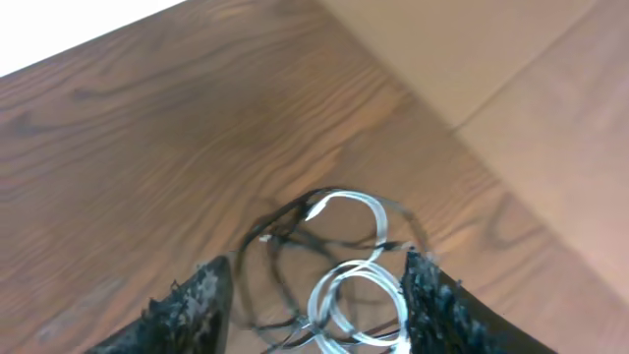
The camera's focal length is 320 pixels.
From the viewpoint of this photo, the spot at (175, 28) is 19.0 in away.
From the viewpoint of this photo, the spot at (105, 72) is 17.1 in away.
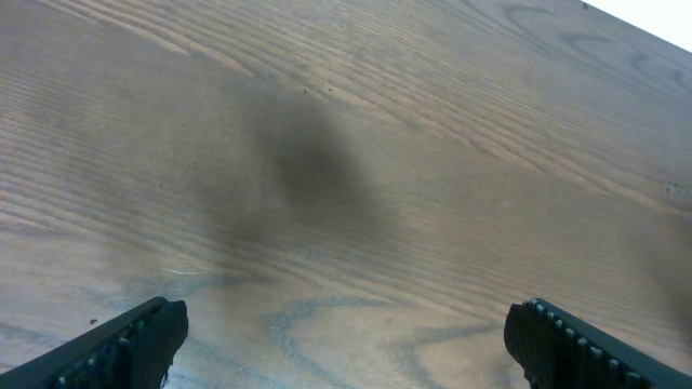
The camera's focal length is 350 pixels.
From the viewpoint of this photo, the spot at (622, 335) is 14.6 in away.
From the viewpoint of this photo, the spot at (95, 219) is 10.2 in away.
